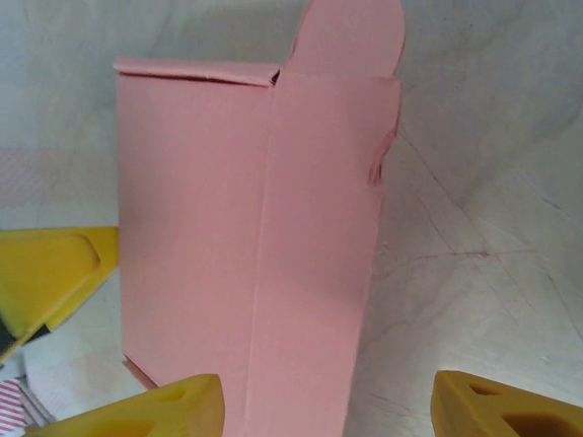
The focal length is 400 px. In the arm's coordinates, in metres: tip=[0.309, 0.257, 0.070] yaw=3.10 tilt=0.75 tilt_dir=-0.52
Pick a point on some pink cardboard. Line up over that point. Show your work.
Pink cardboard: at (250, 192)
Going straight down, the gripper lands at: (433, 327)
Offset right in the picture ≈ -0.043 m
Offset up in the picture ≈ 0.047 m
Picture right, in the arm's axes = (cos(yaw), sin(yaw)) = (cos(3.10), sin(3.10)) = (-0.999, 0.042)
Picture up, in the arm's axes = (-sin(yaw), cos(yaw)) = (-0.042, -0.999)
Move = offset right × picture right + offset up × picture up = -0.043 × (-0.999, 0.042) + 0.047 × (-0.042, -0.999) = (0.041, -0.049) m
Target = tip + move = (0.309, 0.257) + (0.041, -0.049) = (0.350, 0.208) m
Length of the move = √(0.041² + (-0.049)²) = 0.064 m
Already lined up (within 0.02 m)? 0.064 ≥ 0.02, so no
